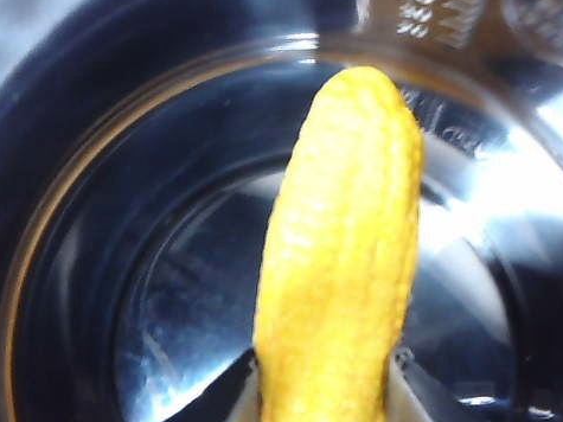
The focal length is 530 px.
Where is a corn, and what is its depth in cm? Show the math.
Position in the image: (341, 230)
Edge pixels: (257, 299), (402, 320)
Span in pixels = √((402 - 257)² + (320 - 299)²) = 147 px
Physical span ≈ 3.3 cm
Distance = focal length · physical span / span in pixels = 530 · 3.3 / 147 = 11.9 cm
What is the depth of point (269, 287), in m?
0.119
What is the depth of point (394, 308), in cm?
12.1
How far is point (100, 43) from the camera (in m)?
0.130
